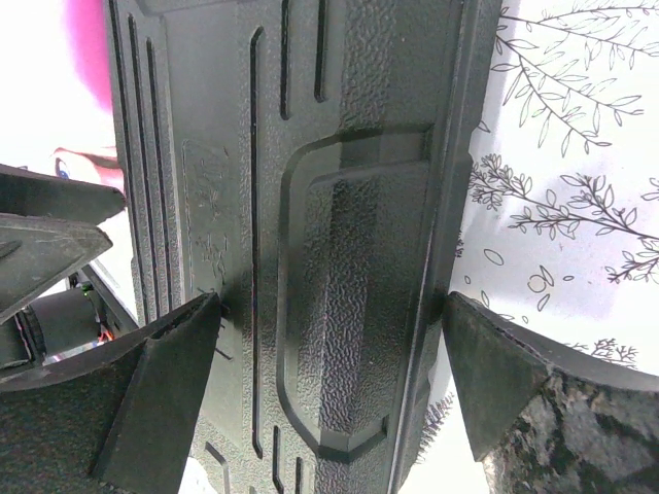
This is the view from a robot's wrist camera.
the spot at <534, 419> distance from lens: 3.2 inches
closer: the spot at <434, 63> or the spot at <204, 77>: the spot at <434, 63>
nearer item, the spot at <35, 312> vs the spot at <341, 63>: the spot at <341, 63>
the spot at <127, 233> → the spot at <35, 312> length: 5.2 inches
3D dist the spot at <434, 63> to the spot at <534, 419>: 3.2 inches
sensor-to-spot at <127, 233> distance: 14.2 inches
